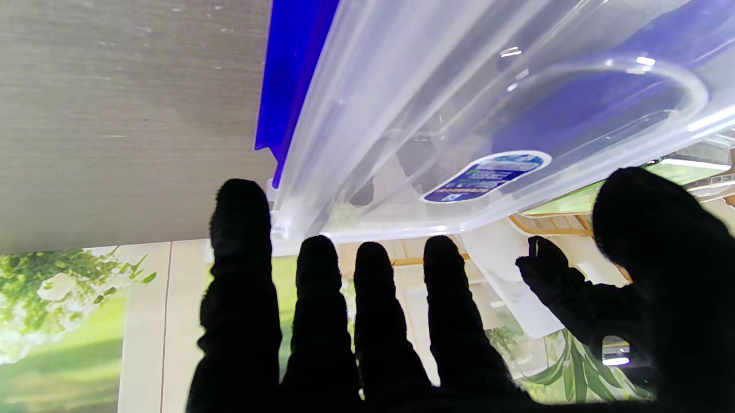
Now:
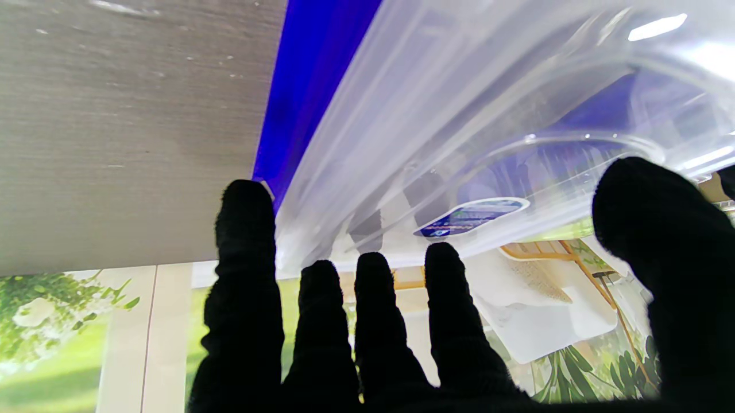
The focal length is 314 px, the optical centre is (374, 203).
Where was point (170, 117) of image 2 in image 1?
[164, 81]
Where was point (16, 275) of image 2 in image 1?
[37, 251]
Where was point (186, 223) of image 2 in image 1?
[194, 197]
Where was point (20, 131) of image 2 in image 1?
[15, 98]
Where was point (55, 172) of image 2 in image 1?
[56, 143]
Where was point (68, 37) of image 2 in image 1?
out of view
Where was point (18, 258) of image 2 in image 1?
[35, 234]
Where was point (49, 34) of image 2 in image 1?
out of view
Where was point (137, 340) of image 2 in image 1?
[155, 313]
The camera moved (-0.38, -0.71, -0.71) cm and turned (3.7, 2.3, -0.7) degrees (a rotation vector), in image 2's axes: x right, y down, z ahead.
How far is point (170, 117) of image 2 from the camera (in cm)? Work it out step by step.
Same point in image 1: (164, 81)
Lens distortion: small
With the camera's turn undone = (164, 81) rotated by (-3.7, -2.3, 0.7) degrees = (152, 98)
Parallax in y = 98 - 117 = -19 px
Pixels from centre = 98 - 203 = -105 px
Depth = (focal length · move down - pixels from centre · move ahead) / parallax = (314 · (-0.71) - (-105) · (-0.71)) / (-19) = (-222.94 - 74.55) / (-19) = -297.49 / (-19) = 15.7 cm
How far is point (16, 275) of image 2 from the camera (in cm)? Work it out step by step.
Same point in image 1: (37, 251)
Lens distortion: too large to triangulate
Depth ≈ 32.3 cm
